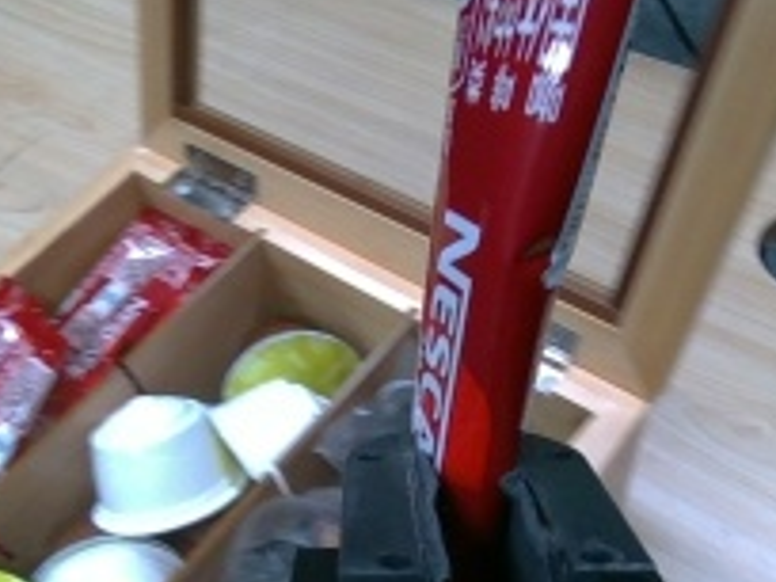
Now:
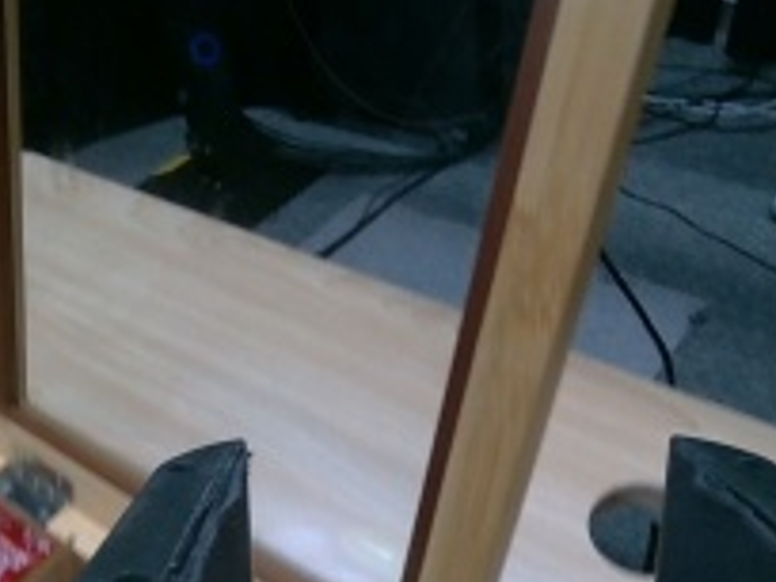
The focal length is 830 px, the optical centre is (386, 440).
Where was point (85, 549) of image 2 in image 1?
[276, 240]
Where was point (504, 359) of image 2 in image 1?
out of view
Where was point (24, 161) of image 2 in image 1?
out of view
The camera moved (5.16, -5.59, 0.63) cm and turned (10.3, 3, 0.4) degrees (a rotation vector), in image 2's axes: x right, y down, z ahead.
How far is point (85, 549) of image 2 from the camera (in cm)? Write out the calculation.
In image 1: (276, 240)
Lens distortion: small
With the camera's turn undone = (276, 240) rotated by (-10.3, -3, -0.4) degrees = (234, 393)
Disparity in y = 393 - 549 = -156 px
Pixels from centre = 393 - 440 = -47 px
Depth = (focal length × move down - pixels from centre × move ahead) / disparity = (830 × (-5.59) - (-47) × 0.63) / (-156) = (-4639.7 - (-29.61)) / (-156) = -4610.09 / (-156) = 29.6 cm
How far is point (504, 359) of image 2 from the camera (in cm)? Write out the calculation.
In image 1: out of view, so can't triangulate
Depth ≈ 18.8 cm
